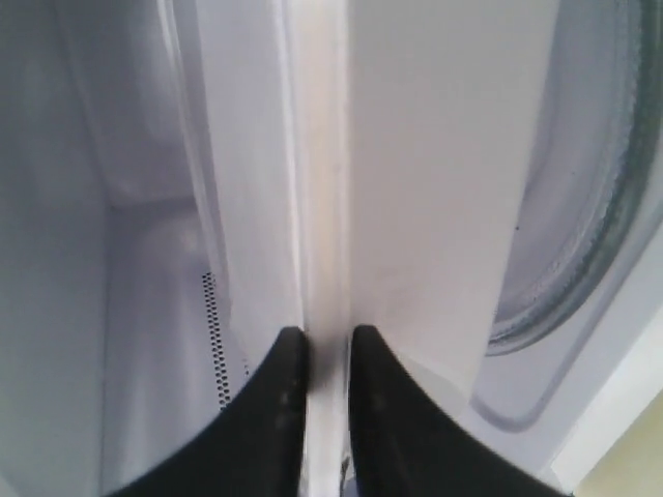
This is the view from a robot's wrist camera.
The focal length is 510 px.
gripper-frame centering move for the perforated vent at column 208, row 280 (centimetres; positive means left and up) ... 8.1, -8.7
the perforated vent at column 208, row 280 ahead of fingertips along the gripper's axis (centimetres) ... 22.1
